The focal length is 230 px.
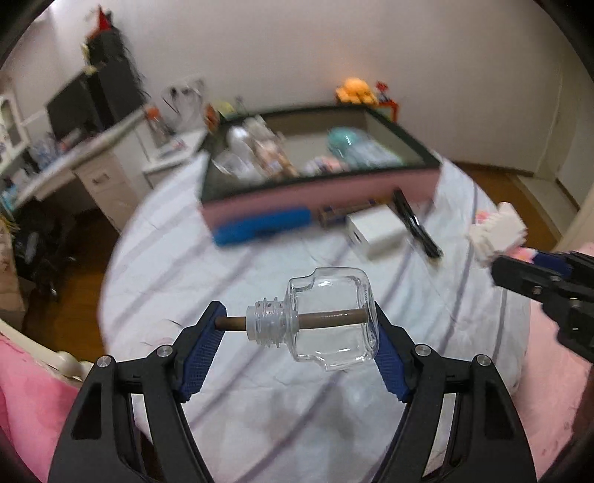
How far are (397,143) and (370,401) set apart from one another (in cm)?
33.2

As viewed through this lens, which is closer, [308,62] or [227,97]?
[308,62]

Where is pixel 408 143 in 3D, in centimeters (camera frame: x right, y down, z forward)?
(16.5, -14.4, 27.1)

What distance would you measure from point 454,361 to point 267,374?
0.130 meters

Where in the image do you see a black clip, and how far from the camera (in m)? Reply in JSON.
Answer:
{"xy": [415, 223], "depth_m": 0.217}

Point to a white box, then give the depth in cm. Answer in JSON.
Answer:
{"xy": [375, 230], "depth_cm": 21.0}

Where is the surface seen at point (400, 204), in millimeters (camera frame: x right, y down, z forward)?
(120, -44, 231)

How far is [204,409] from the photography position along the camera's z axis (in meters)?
0.133

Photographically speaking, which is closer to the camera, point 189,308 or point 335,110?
point 189,308

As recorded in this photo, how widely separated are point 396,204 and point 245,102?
49.39 inches

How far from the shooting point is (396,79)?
1033 mm

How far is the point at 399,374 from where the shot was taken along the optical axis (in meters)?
0.065

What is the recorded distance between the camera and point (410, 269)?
198mm

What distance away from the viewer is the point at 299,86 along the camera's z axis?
108.8cm

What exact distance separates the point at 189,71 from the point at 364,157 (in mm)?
1280

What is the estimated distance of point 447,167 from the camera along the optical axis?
1.010 ft

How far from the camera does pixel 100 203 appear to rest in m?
0.904

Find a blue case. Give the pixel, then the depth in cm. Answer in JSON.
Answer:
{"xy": [260, 227], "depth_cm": 22.9}

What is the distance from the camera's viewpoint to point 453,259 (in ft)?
0.649

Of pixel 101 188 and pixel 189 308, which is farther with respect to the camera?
pixel 101 188

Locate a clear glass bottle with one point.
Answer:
[329,320]

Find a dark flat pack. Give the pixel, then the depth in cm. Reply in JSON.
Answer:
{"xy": [346, 214], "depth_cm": 23.7}
